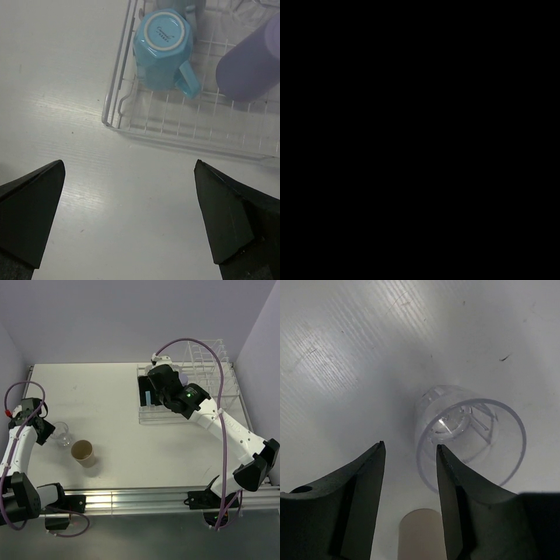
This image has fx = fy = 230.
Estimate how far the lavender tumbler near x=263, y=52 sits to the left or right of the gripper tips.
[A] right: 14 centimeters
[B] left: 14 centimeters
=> A
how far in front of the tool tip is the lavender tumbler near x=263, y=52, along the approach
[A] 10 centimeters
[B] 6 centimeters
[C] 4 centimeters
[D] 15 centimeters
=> D
